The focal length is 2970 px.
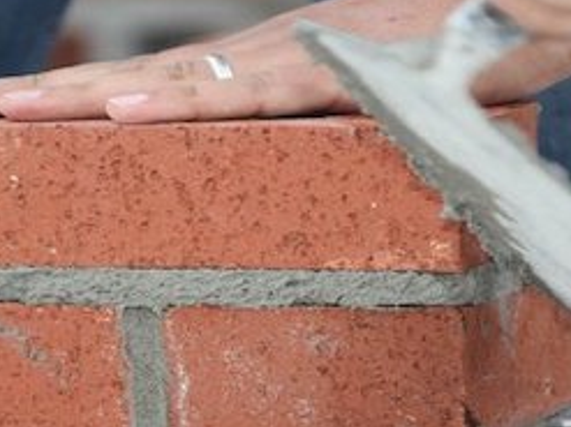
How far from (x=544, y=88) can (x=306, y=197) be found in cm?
35

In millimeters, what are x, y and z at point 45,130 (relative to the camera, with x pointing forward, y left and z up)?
(1863, 151, 52)

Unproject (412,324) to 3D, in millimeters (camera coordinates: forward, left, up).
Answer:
(1819, -78, -68)

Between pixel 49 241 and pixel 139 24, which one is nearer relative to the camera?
pixel 49 241

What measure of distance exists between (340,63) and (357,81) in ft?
0.10

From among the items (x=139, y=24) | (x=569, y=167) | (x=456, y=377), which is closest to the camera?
(x=456, y=377)

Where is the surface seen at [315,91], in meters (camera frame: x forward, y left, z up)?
(1.87, -0.02, 0.08)

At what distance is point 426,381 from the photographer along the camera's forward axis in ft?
5.98

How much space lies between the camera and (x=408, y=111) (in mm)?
1589

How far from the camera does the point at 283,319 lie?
185 centimetres

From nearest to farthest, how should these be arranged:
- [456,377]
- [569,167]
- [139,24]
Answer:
1. [456,377]
2. [569,167]
3. [139,24]

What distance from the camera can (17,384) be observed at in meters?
1.90

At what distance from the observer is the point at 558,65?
195cm

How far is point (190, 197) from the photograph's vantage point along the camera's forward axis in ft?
6.06

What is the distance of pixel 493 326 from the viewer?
187 centimetres

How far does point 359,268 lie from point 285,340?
0.22 ft

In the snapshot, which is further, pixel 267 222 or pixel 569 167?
pixel 569 167

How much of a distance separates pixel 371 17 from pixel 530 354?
25 cm

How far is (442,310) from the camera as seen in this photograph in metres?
1.81

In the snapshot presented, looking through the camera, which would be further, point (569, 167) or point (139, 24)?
point (139, 24)

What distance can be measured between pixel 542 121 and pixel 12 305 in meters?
0.59

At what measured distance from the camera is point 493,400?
187 cm

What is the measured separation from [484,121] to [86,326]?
0.39 meters
